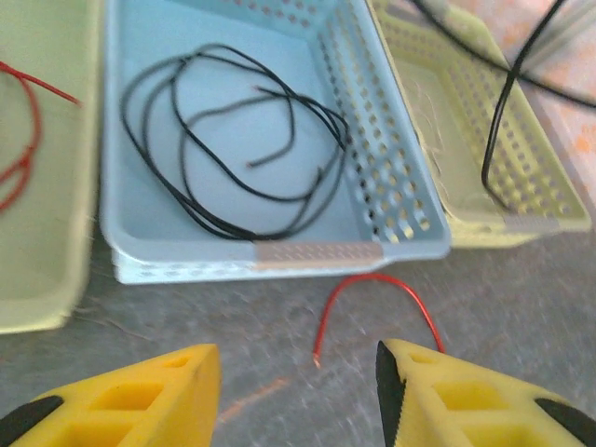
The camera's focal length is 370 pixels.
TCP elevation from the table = 15cm.
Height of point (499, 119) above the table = 5cm.
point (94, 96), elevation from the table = 8cm.
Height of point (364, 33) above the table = 7cm.
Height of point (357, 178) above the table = 2cm.
